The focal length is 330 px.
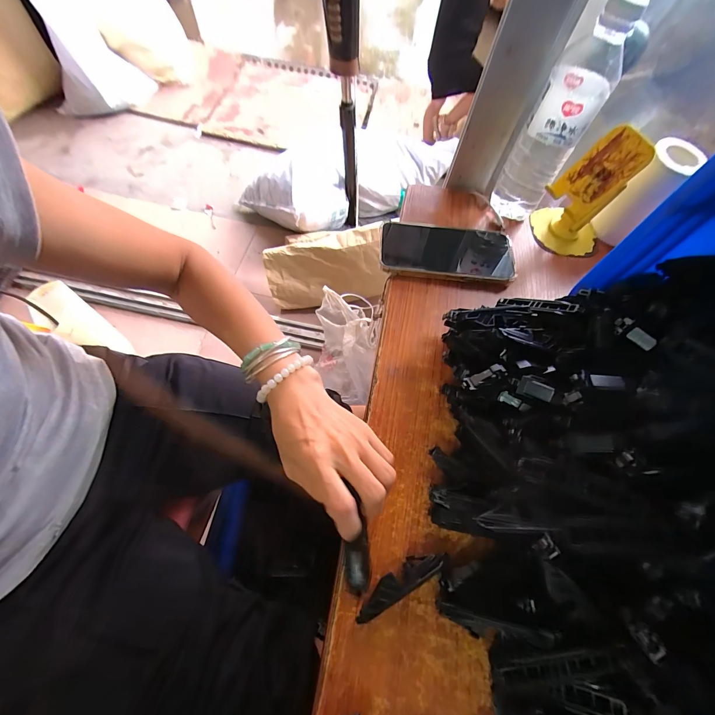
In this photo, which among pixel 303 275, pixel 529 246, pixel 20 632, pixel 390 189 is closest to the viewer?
pixel 20 632

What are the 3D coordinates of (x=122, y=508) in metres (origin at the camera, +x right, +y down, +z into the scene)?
(-0.254, 0.163, 0.355)

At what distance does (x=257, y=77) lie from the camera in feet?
5.49

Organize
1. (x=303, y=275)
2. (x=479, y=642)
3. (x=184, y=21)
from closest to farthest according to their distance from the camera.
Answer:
1. (x=479, y=642)
2. (x=303, y=275)
3. (x=184, y=21)

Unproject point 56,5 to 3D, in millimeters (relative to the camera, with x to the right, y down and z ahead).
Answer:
(-1011, -1184, 1103)

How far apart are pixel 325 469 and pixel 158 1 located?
224.5cm

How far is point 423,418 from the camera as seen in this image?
1.053 ft

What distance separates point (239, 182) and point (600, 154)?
1265 mm

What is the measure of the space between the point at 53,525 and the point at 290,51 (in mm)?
2351

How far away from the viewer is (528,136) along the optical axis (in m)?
0.38

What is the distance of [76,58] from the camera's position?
120.2 centimetres

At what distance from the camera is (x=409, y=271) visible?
15.72 inches

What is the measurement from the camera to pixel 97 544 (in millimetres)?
335

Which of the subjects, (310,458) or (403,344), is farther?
(403,344)

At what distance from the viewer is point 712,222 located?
274 millimetres

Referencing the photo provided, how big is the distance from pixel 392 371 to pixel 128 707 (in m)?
0.39

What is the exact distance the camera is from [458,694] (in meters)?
0.23

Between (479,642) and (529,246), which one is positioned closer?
(479,642)

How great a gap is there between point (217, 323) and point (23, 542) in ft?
0.83

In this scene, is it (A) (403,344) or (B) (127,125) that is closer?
(A) (403,344)

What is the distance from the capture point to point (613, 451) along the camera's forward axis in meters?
0.23

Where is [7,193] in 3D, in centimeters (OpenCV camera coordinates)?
(-20.3, -9.5, 19.0)

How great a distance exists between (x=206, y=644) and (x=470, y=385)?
377 millimetres
